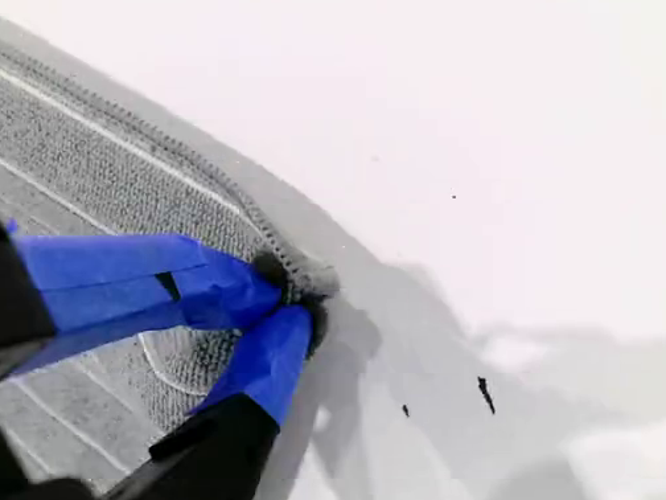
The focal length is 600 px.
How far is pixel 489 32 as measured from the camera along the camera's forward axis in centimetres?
13.0

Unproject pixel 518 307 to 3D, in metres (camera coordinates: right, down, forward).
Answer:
(0.043, 0.013, 0.138)

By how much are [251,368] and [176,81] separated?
0.299ft

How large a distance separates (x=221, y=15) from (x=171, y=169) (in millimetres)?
43

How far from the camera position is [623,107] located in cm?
12.1

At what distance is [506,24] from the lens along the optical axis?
0.128 metres

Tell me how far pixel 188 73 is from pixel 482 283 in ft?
0.318

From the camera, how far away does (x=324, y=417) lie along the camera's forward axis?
16.6 cm

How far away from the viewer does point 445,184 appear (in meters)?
0.140

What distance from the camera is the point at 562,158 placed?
0.128 meters

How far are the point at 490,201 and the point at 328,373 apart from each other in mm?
65

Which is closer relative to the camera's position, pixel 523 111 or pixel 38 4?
pixel 523 111

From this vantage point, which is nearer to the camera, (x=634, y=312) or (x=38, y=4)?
(x=634, y=312)

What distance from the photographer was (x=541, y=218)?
0.132 metres

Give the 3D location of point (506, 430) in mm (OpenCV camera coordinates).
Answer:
(42, 44, 145)

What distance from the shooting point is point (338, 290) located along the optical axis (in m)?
0.156

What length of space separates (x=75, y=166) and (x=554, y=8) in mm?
130

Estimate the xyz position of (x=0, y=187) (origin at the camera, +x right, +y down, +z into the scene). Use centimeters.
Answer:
(-10.0, -1.9, 18.4)

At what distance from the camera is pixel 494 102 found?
0.432 ft

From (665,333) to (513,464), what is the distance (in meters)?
0.048
